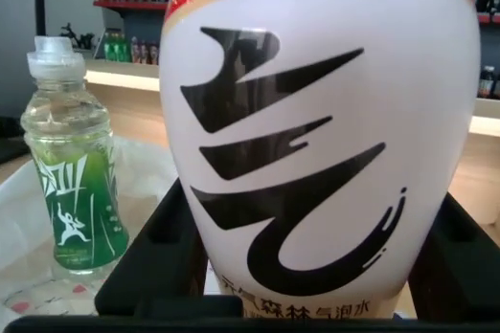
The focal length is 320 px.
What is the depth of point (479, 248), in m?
0.076
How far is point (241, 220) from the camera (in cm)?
6.8
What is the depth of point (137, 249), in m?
0.077
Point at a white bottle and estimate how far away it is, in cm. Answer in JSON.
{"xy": [319, 88], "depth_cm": 5.3}
